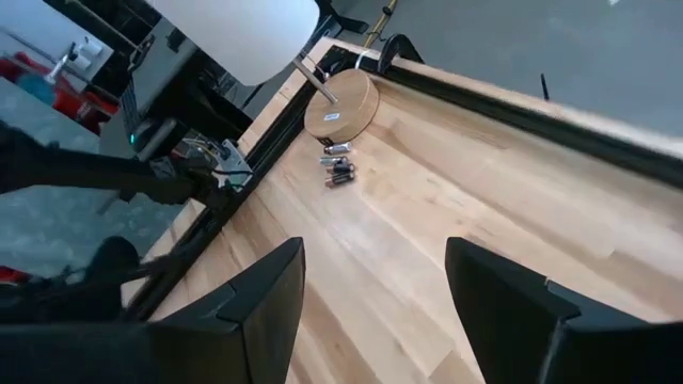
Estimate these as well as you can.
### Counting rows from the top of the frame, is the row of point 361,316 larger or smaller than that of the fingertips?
The row number is larger for point 361,316.

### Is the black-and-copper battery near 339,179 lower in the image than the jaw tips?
No.

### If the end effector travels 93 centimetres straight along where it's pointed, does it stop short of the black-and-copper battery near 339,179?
No

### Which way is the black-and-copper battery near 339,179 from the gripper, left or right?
My answer: left.

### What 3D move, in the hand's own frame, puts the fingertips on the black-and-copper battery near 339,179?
Move the gripper 2.5 centimetres left, 11.6 centimetres down and 41.9 centimetres forward.

